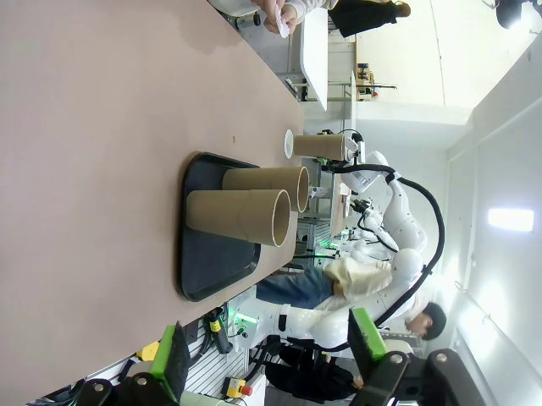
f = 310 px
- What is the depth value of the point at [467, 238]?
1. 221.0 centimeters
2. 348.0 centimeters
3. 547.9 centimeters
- 2
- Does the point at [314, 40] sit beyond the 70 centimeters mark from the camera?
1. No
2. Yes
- 2
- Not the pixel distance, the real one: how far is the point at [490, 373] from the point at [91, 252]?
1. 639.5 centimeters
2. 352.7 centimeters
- 2
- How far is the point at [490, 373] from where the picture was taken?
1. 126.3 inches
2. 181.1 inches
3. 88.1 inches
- 3
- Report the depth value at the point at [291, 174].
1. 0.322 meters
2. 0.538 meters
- 2
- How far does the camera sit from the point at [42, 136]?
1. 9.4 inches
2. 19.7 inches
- 1
